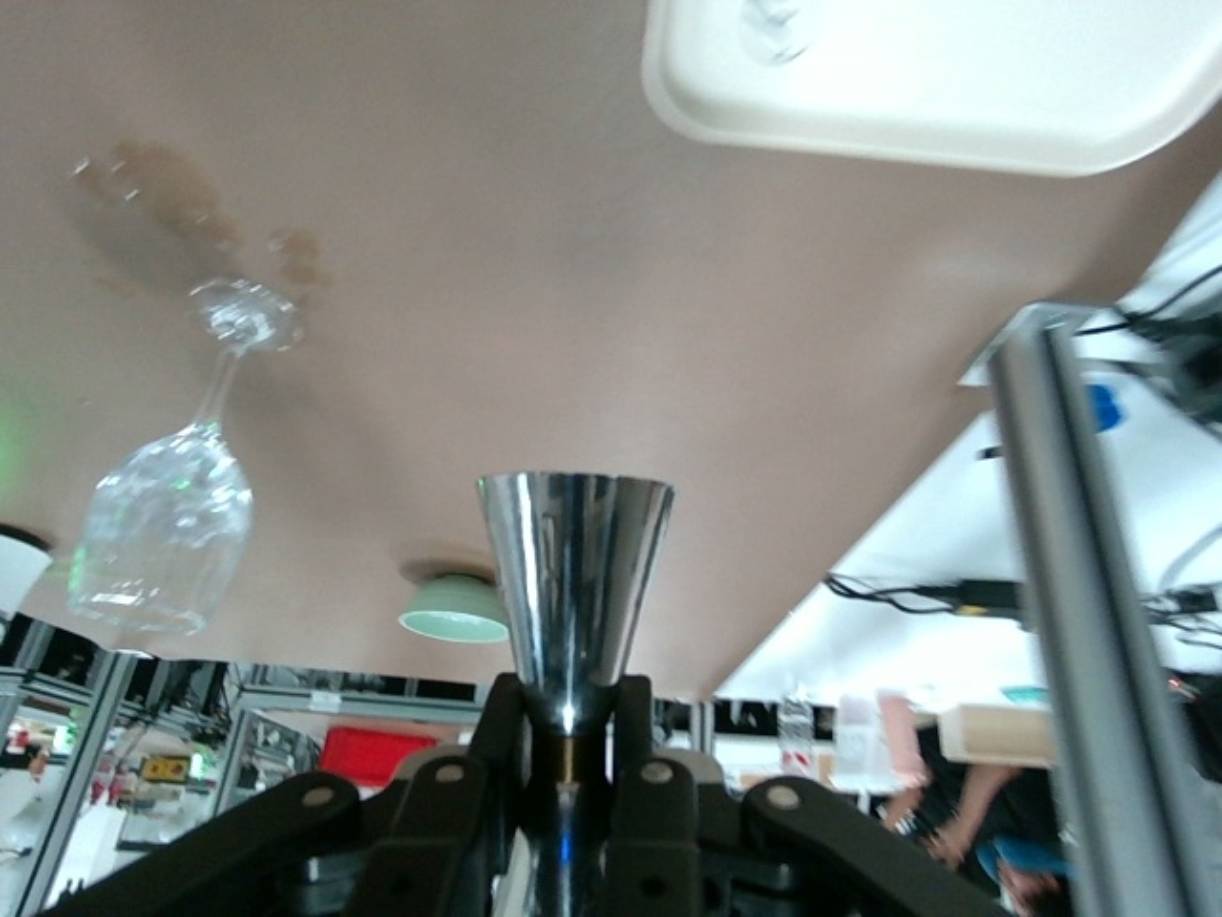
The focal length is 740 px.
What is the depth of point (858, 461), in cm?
58.5
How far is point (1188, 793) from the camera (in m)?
0.300
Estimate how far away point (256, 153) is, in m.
0.353
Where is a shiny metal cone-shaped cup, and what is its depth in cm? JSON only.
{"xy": [575, 535], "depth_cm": 13.9}
